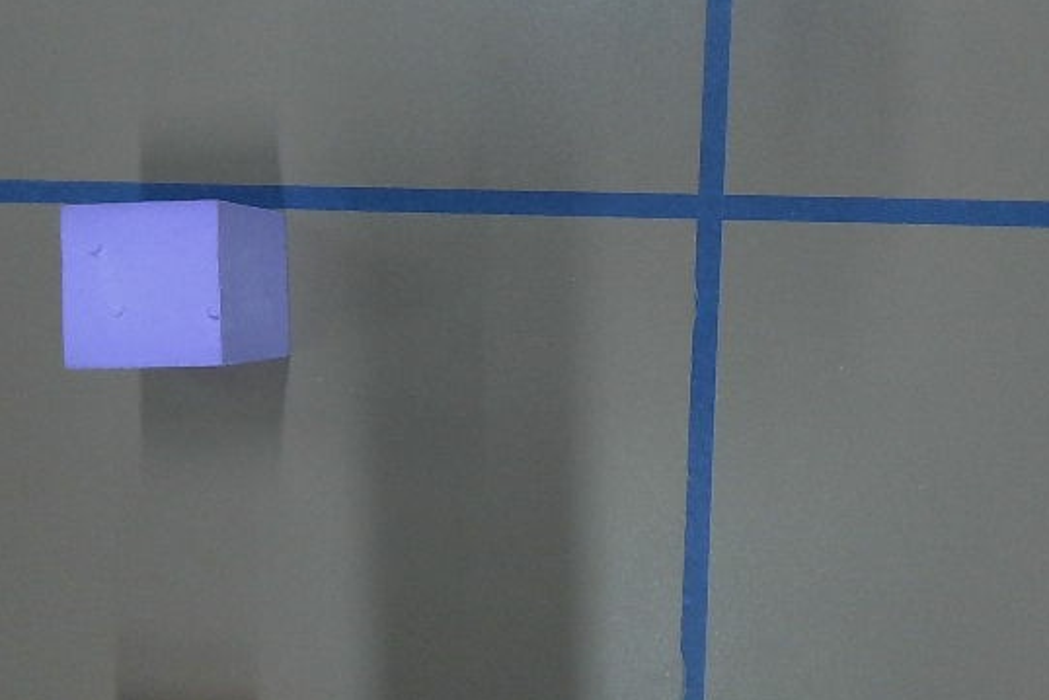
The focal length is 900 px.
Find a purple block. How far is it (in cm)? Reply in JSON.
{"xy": [172, 283], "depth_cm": 32.6}
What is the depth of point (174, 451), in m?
0.388
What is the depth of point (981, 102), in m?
0.352
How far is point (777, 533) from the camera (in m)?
0.361
